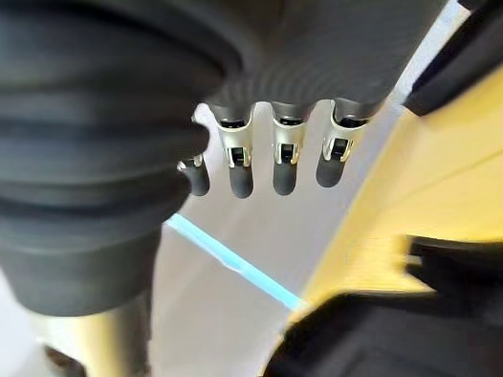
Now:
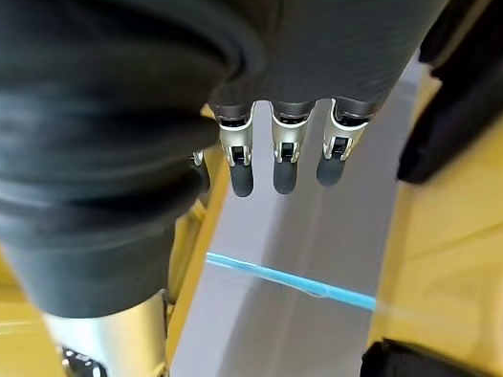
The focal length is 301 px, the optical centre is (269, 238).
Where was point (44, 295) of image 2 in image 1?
on the gripper
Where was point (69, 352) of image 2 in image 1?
on the gripper
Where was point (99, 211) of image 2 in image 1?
on the gripper
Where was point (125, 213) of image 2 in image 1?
on the gripper
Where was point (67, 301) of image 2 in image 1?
on the gripper
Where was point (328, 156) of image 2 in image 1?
on the gripper
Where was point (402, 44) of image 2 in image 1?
on the gripper
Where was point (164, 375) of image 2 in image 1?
on the gripper
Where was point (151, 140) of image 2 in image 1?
on the gripper
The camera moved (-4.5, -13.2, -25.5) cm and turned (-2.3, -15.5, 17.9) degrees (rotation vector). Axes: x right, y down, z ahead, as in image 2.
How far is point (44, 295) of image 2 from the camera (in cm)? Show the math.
Same point in image 1: it moves with the camera, so can't triangulate
Depth by eye ~ 7.0 cm
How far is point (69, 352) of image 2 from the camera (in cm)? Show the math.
Same point in image 1: it moves with the camera, so can't triangulate
Depth by eye ~ 8.3 cm
